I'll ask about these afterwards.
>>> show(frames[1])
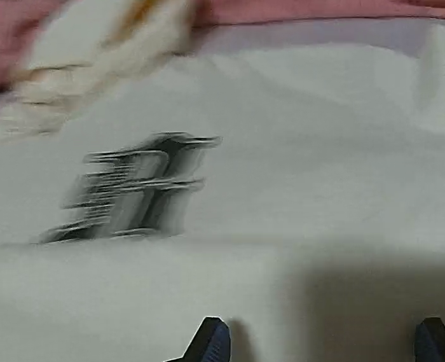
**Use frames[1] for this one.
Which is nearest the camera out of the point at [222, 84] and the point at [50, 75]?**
the point at [222, 84]

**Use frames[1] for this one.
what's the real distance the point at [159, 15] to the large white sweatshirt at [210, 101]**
163 millimeters

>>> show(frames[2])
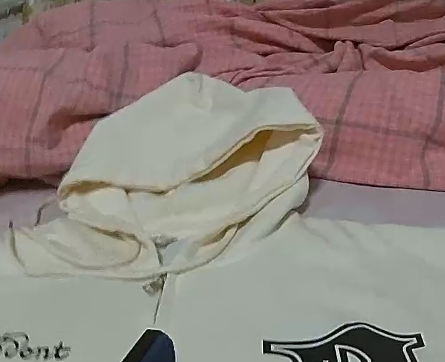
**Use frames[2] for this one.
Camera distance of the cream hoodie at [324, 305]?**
258 millimeters

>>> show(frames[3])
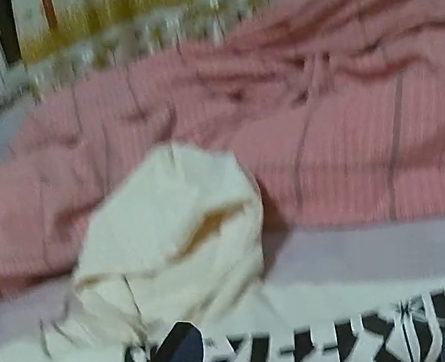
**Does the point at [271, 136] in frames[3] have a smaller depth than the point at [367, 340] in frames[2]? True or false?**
false

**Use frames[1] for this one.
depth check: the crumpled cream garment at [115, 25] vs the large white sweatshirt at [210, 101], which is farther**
the crumpled cream garment

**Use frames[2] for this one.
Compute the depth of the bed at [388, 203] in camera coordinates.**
377 millimeters

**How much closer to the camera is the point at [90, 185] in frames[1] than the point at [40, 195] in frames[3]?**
270 millimeters

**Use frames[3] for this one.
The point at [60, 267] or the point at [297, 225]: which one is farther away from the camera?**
the point at [60, 267]

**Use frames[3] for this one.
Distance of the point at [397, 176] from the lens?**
391 millimeters

